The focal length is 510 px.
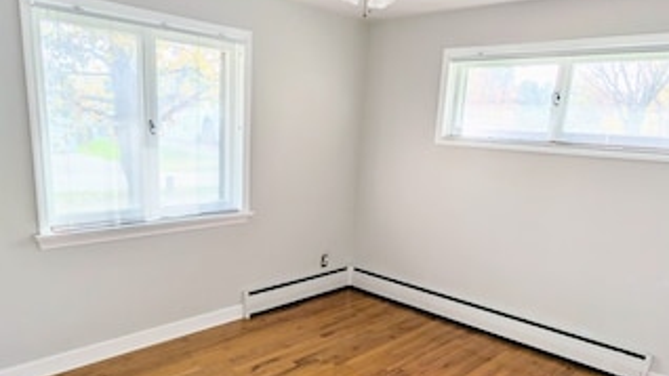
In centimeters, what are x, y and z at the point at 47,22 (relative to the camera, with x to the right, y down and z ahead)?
(-142, -80, 257)

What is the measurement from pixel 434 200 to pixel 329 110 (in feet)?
3.51

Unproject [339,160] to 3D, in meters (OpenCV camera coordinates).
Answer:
(0.04, -0.20, 4.20)

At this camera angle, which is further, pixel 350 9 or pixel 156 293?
pixel 350 9

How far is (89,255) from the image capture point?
2.79 m

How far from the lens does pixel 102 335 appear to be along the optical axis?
287 cm

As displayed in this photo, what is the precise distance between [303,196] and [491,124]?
1459mm

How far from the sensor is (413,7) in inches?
144

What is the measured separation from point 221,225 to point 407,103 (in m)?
1.71

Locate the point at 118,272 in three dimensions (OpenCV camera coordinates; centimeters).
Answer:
(-128, 51, 293)

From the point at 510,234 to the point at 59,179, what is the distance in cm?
280

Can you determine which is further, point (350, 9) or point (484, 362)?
point (350, 9)

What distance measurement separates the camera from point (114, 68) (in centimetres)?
282

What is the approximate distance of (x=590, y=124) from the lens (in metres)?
3.17

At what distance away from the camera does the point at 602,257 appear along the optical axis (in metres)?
3.08

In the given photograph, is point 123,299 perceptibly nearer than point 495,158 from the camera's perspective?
Yes

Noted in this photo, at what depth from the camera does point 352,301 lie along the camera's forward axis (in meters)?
4.13

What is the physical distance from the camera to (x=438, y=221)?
3866 mm

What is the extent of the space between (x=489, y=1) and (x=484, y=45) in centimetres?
28

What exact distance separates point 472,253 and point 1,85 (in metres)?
3.03

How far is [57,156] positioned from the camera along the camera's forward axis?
2.64 m
